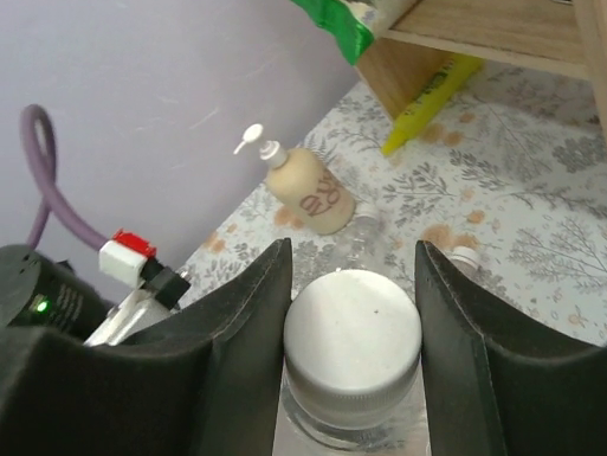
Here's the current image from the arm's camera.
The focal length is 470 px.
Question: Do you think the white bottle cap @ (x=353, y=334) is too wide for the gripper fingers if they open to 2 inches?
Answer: No

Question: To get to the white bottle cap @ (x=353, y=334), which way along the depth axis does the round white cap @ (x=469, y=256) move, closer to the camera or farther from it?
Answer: Closer

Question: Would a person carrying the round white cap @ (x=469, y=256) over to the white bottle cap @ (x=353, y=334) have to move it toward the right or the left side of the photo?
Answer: Left

